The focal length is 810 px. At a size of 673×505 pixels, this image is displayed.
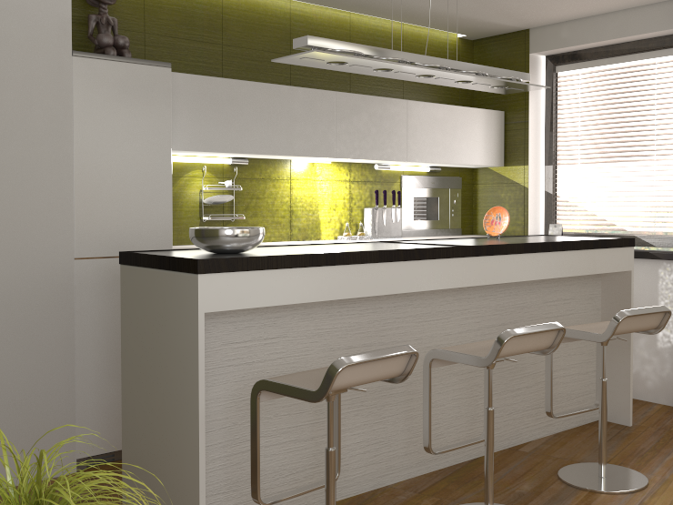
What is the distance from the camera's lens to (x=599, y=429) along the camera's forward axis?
12.8 feet

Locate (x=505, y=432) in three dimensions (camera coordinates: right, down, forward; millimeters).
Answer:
(920, 980, 4397)

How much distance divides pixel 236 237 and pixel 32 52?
149 centimetres

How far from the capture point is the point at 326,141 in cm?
515

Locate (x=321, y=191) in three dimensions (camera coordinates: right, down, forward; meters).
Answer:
(-0.10, -0.42, 5.57)

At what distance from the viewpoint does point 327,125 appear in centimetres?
515

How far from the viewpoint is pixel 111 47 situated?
4.23m

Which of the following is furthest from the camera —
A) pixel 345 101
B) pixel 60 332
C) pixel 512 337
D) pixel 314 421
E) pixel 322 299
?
pixel 345 101

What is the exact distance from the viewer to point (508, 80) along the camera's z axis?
4251 millimetres

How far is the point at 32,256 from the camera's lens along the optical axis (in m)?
3.88

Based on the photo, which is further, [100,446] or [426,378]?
[100,446]

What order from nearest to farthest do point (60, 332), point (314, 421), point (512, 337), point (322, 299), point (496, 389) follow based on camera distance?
point (512, 337)
point (322, 299)
point (314, 421)
point (60, 332)
point (496, 389)

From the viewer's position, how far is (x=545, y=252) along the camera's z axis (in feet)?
13.9

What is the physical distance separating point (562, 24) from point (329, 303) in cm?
339

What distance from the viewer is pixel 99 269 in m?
4.10

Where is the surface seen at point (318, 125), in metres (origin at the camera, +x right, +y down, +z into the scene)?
(-0.11, -0.81, 5.10)

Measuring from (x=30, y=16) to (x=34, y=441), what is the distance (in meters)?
2.02

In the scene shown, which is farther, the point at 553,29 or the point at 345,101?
the point at 553,29

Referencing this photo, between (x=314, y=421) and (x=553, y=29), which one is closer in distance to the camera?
(x=314, y=421)

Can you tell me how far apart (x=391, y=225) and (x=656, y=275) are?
6.01ft

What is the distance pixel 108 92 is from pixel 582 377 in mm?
3155

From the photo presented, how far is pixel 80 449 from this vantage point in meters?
4.09

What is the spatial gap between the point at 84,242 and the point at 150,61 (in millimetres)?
1003
